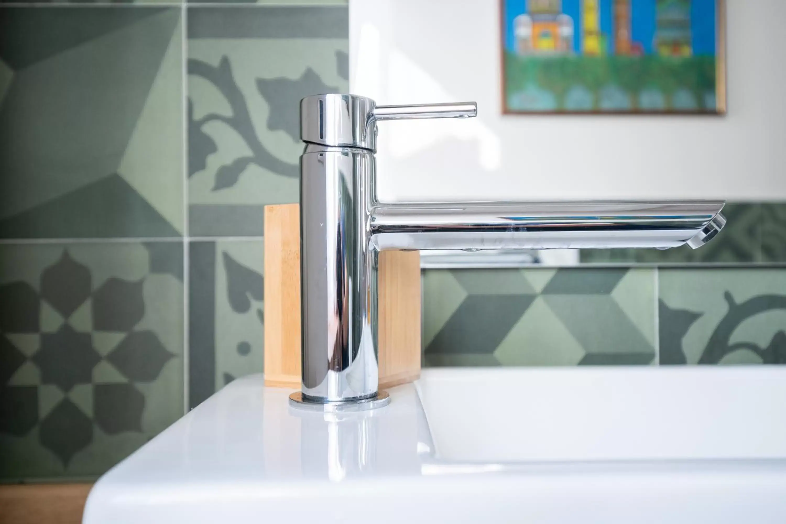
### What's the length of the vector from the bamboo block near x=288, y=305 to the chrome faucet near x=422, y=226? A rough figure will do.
12 cm.

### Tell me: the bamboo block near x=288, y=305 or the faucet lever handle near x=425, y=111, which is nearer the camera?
The faucet lever handle.

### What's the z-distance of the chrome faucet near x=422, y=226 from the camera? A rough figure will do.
44 cm.

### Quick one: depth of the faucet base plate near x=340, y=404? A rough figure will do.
44 cm.

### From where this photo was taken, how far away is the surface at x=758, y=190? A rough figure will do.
69 cm.

